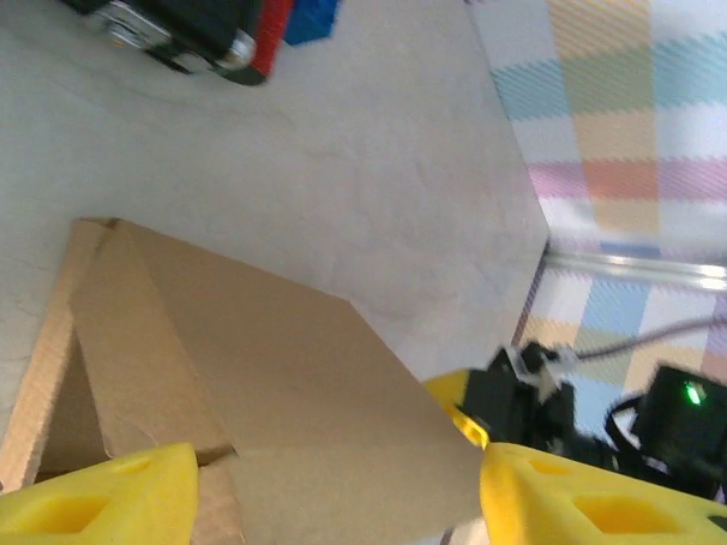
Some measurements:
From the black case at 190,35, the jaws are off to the right as seen in the photo.
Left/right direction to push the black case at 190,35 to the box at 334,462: right.
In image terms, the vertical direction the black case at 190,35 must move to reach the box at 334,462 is down.
